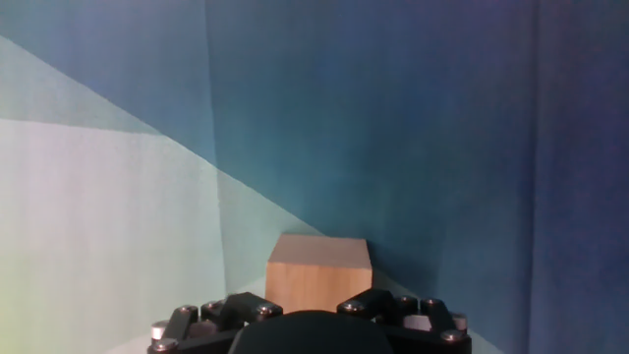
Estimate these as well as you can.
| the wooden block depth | 9.4 in. |
